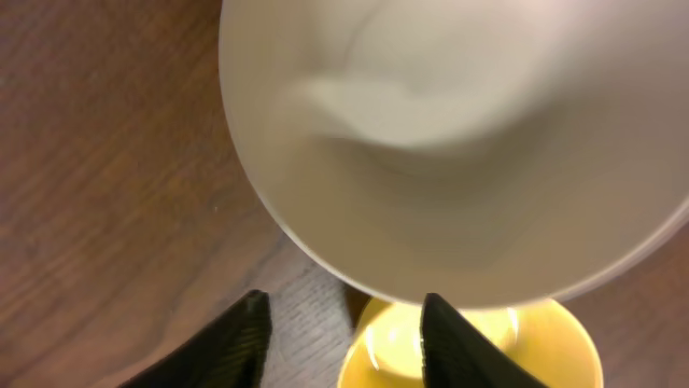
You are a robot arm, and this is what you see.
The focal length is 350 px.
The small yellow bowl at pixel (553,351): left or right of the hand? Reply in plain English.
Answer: For alignment with the small yellow bowl at pixel (553,351), the direction of travel is right.
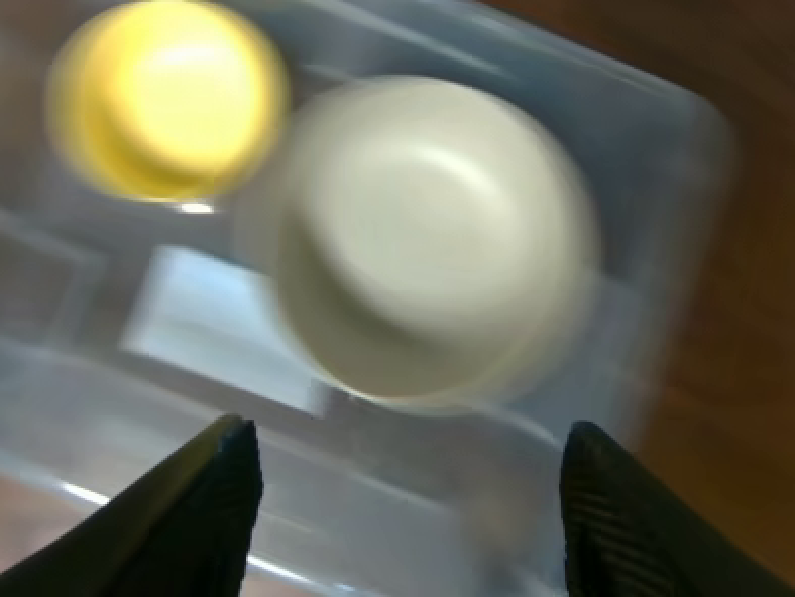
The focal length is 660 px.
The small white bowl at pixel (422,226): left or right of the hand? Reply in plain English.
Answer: For alignment with the small white bowl at pixel (422,226), the direction of travel is right.
